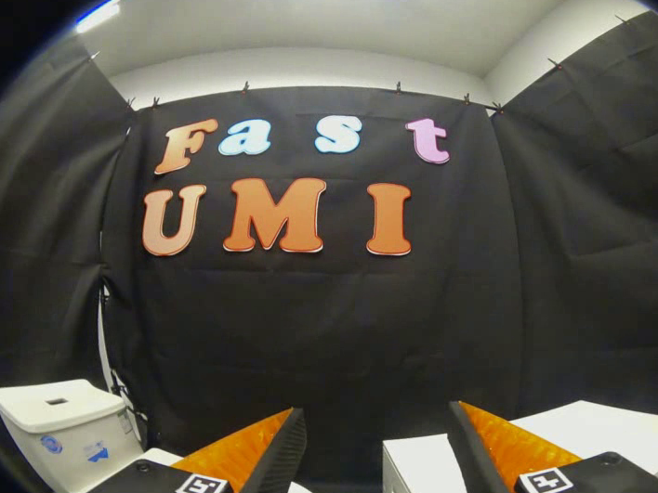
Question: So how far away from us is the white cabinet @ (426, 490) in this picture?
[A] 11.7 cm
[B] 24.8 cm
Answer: [B] 24.8 cm

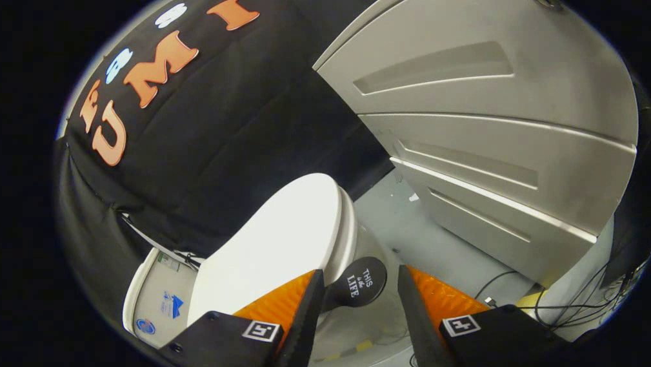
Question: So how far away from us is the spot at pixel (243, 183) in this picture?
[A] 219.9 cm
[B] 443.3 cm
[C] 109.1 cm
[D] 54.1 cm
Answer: [C] 109.1 cm

